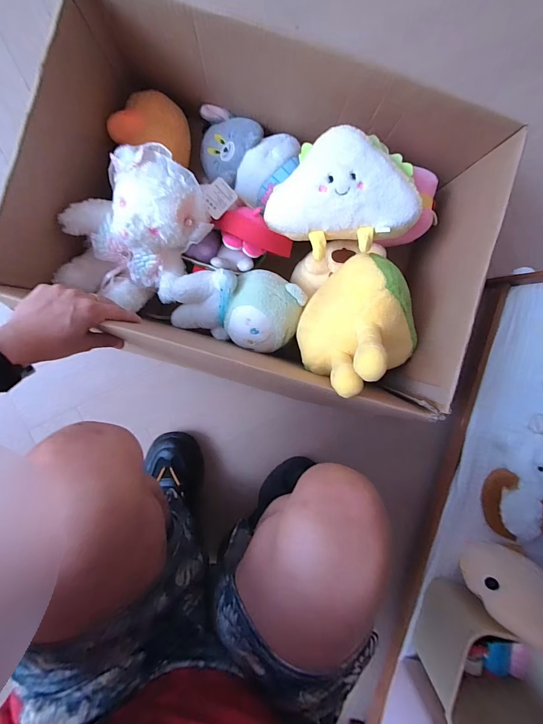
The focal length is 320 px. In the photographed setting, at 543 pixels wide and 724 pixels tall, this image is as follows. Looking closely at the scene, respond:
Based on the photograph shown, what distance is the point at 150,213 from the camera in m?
0.414

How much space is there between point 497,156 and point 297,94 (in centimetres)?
30.9

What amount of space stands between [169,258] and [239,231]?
4.63 inches

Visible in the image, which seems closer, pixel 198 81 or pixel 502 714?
pixel 198 81

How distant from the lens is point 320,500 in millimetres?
278

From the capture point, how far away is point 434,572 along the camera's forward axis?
2.242 feet

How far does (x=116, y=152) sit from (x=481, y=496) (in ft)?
2.906

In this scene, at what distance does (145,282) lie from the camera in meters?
0.510

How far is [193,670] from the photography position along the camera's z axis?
1.228ft

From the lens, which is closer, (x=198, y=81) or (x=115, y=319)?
(x=115, y=319)

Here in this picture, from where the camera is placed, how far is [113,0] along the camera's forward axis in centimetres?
37.1

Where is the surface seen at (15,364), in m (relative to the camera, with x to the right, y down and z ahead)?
(-0.262, -0.003, 0.341)

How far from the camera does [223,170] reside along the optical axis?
0.536m

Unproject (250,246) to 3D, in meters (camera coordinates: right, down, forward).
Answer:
(-0.032, -0.187, 0.491)

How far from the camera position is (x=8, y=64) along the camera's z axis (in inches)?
23.22

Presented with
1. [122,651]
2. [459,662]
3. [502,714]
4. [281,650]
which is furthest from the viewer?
[502,714]

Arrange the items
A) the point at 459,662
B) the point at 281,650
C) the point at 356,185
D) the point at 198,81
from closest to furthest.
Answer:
the point at 281,650 < the point at 356,185 < the point at 198,81 < the point at 459,662

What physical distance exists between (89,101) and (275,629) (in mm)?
686

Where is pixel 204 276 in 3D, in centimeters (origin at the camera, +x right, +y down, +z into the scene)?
(-10.5, -14.1, 50.0)

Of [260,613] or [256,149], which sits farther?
[256,149]

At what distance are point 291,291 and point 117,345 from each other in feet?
0.873

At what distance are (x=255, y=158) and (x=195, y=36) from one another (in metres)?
0.170

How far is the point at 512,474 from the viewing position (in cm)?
65.5
